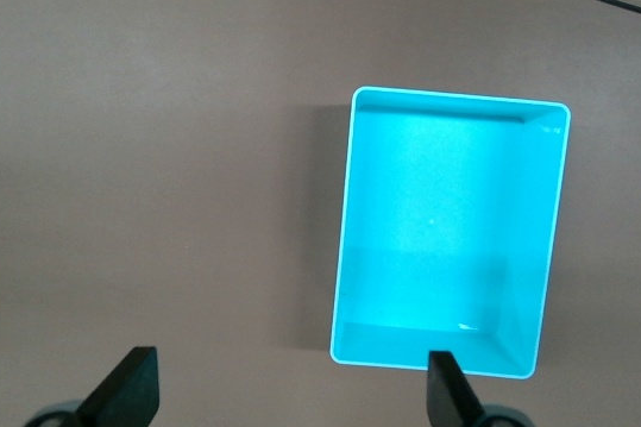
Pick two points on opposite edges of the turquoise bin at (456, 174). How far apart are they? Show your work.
True size ~ 25.8 cm
Edge pixels: (342, 223), (552, 242)
Size in pixels = sqrt((552 - 342)**2 + (242 - 223)**2) = 211 px
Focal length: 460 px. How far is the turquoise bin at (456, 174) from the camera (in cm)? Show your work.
Depth = focal length * true size / size in pixels = 460 * 25.8 / 211 = 56.2 cm
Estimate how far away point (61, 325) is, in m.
0.65
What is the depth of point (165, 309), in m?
0.64
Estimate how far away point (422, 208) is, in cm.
62.0
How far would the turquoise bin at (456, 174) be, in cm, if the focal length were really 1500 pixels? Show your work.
Depth = focal length * true size / size in pixels = 1500 * 25.8 / 211 = 183.4 cm
